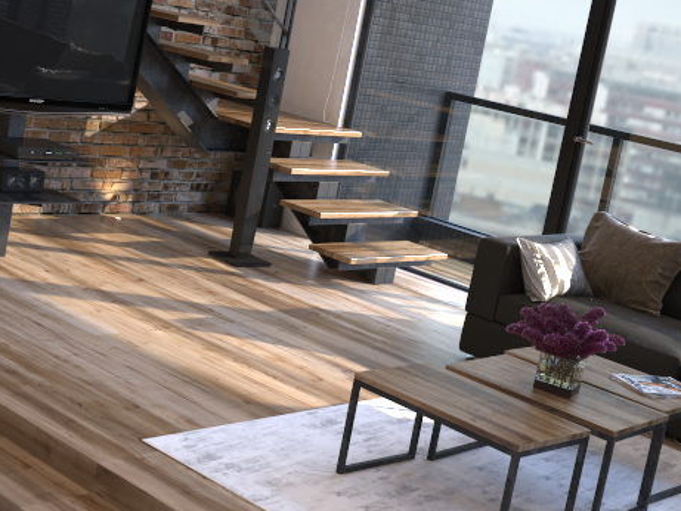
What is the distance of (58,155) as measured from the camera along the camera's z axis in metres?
6.09

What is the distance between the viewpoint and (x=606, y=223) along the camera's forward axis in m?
6.39

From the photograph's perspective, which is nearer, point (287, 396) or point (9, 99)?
point (287, 396)

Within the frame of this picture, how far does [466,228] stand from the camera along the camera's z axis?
25.2 ft

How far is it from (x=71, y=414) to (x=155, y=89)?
3090 millimetres

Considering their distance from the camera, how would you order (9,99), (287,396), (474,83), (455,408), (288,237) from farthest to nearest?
(288,237) > (474,83) > (9,99) > (287,396) > (455,408)

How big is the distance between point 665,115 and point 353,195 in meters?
2.10

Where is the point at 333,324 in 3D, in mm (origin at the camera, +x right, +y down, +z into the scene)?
(-39, 327, 6343)

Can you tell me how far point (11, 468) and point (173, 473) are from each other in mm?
523

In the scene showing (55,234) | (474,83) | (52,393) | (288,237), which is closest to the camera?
(52,393)

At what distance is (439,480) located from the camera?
14.9ft

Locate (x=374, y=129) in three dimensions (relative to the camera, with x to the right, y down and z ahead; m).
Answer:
(0.21, -0.78, 8.08)

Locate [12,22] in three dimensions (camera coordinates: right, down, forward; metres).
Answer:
(-1.50, -1.06, 5.85)

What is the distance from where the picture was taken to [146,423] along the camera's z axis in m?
4.51

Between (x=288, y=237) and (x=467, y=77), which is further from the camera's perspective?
(x=288, y=237)

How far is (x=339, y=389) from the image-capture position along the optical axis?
5340mm

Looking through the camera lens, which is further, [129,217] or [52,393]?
[129,217]

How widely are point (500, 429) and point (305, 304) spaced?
2.65 m

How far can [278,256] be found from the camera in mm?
7636

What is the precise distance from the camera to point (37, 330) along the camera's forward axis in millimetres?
5302

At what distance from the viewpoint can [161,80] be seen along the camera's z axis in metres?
7.29

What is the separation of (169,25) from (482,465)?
3335 millimetres

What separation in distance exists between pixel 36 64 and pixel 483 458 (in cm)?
279
